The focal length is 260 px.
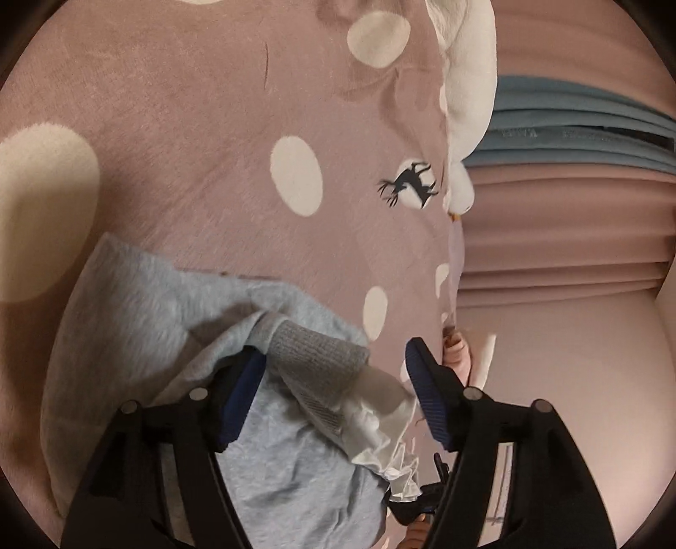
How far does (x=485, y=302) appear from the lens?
141.4 cm

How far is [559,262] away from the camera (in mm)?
1048

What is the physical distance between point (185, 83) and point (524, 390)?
5.068 feet

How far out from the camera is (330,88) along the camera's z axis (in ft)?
0.645

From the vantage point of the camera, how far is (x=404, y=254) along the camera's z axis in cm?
34.5

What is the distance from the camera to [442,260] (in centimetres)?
42.6

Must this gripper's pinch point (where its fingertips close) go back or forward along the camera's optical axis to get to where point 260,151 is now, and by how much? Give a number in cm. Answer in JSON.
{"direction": "forward", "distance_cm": 2.9}

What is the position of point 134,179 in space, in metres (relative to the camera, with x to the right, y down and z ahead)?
(-0.093, -0.044, 0.084)

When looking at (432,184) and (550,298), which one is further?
(550,298)

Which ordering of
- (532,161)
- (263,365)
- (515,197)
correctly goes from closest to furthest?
(263,365) < (532,161) < (515,197)

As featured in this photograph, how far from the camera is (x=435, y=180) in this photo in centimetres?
33.4

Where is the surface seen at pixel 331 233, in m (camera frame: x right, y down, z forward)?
(-0.007, -0.041, 0.239)

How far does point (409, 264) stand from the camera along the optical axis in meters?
0.357

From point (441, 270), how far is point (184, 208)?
0.417 meters

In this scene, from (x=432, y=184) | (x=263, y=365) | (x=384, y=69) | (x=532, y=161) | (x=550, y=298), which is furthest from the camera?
(x=550, y=298)

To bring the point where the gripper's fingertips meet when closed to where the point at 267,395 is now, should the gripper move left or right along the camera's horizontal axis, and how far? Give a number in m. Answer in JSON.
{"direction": "left", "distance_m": 0.042}

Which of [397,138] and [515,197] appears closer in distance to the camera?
[397,138]

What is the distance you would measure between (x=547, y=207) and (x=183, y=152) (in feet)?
4.397

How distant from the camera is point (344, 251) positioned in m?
0.262

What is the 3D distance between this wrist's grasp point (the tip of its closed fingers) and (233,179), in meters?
0.114

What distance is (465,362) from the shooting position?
0.538 meters

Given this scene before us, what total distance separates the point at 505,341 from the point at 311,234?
1.474 meters

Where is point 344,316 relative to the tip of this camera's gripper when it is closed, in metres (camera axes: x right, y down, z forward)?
(0.006, 0.006, 0.139)

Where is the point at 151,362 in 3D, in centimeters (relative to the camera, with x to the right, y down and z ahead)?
(-7.9, 3.6, 8.4)

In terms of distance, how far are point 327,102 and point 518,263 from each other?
1385 mm

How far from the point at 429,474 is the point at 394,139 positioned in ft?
4.191

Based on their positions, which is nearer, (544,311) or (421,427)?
(421,427)
